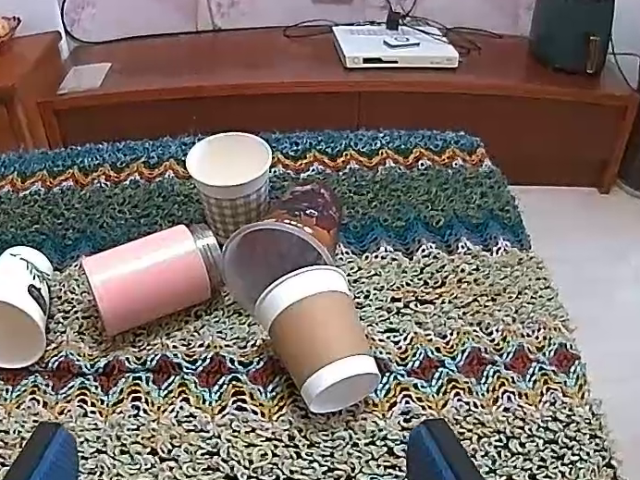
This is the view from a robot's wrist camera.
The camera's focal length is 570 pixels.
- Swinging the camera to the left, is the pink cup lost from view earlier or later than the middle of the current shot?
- later
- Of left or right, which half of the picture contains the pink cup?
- left
